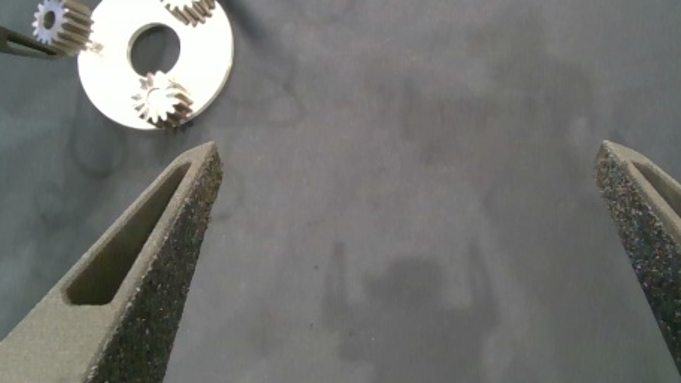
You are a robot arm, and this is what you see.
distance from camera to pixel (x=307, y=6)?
412 millimetres.
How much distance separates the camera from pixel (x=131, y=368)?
81 millimetres.
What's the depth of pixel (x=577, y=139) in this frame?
369 millimetres.
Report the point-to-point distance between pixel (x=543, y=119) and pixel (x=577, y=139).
30 millimetres.
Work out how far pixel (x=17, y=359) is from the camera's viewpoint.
71 millimetres.
